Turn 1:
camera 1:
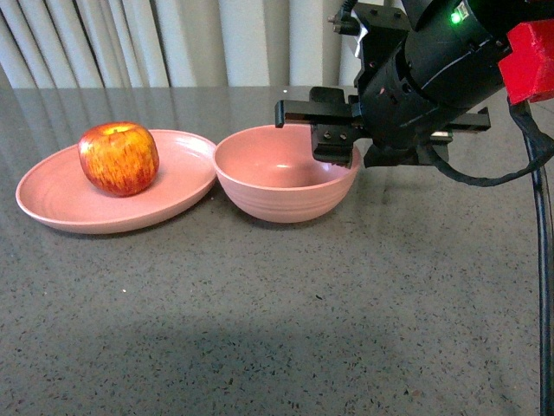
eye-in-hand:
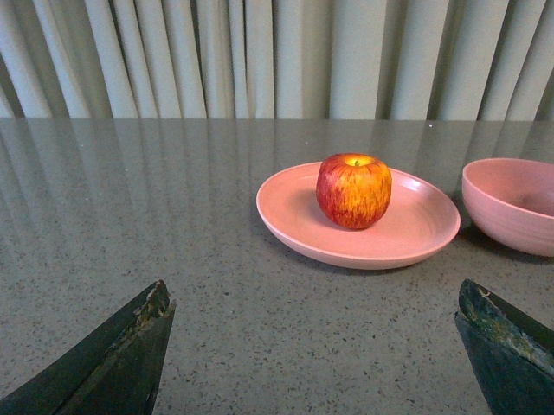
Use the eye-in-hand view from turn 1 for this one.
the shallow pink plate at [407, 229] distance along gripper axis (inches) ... 8.0
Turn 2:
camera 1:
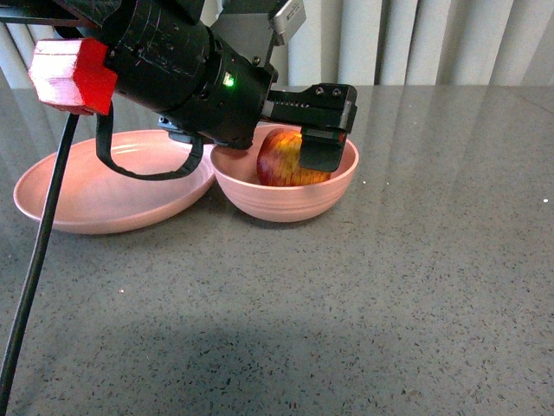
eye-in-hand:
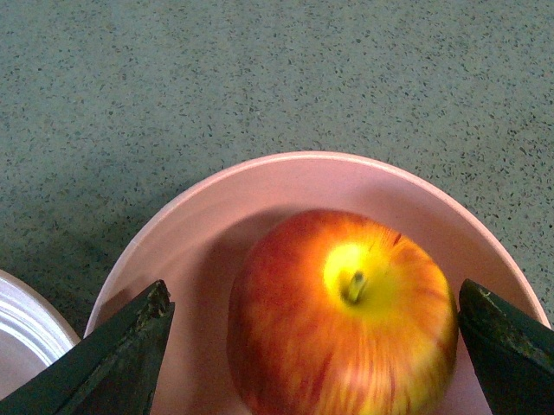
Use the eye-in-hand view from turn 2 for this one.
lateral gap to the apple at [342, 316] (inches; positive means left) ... -0.3
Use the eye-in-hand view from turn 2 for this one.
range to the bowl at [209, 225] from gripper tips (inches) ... 1.8
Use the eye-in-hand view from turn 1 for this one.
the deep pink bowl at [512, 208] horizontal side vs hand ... right
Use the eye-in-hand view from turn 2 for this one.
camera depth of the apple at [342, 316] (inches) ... 3.4
